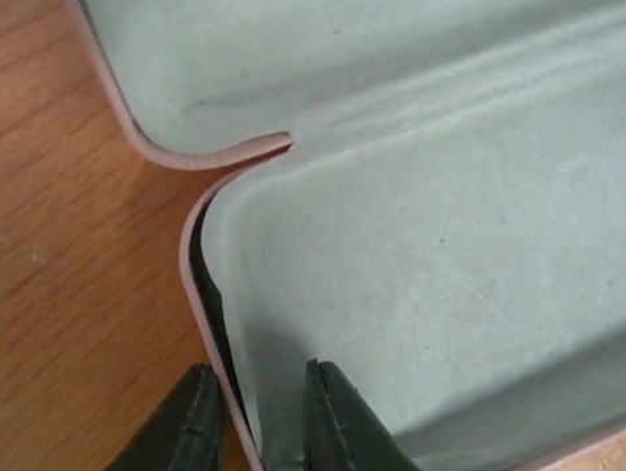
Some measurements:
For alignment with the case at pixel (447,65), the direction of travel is right.
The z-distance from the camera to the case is eleven centimetres.
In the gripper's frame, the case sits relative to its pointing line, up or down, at five centimetres up.
